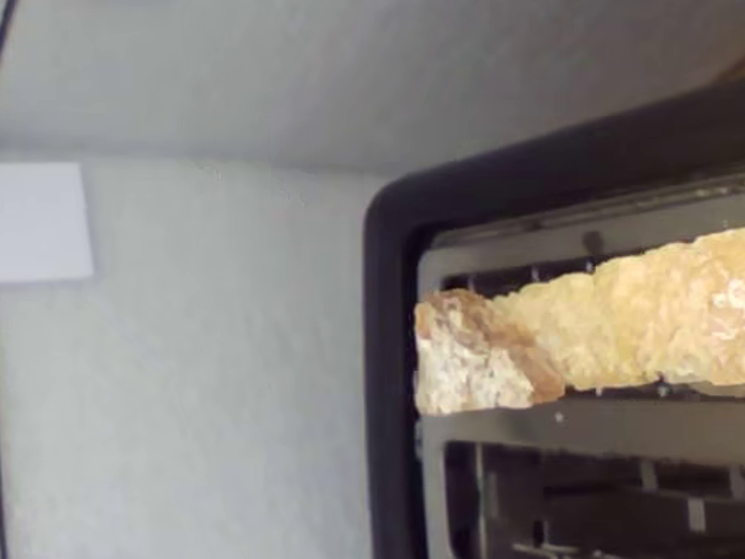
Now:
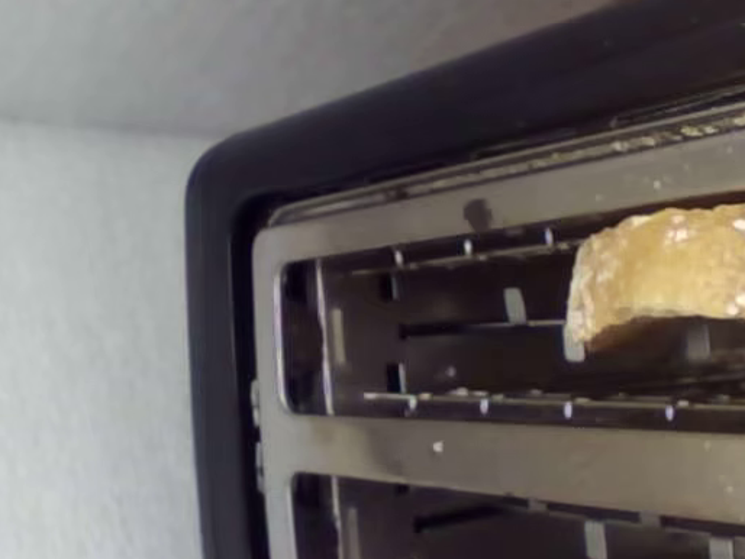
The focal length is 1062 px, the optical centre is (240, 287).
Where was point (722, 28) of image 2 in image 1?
out of view
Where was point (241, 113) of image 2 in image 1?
[410, 156]
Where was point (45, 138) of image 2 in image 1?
[248, 175]
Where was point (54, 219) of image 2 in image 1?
[254, 241]
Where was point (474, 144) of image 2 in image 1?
[592, 188]
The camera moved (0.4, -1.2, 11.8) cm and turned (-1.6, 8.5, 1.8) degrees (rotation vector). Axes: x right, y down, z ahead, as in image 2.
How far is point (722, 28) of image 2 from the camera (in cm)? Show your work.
Same point in image 1: out of view, so can't triangulate
Depth by eye ≈ 25.2 cm
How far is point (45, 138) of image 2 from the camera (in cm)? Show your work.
Same point in image 1: (248, 175)
Lens distortion: small
Corrected for the turn = (248, 175) rotated by (1.6, -8.5, -1.8) degrees = (85, 146)
Disparity in x = 85 - 45 = 40 px
Pixels from centre = 85 - 240 = -155 px
Depth = (focal length · move right - pixels from centre · move ahead) / disparity = (1062 · 0.4 - (-155) · 11.8) / 40 = (424.8 - (-1829)) / 40 = 2253.8 / 40 = 56.3 cm
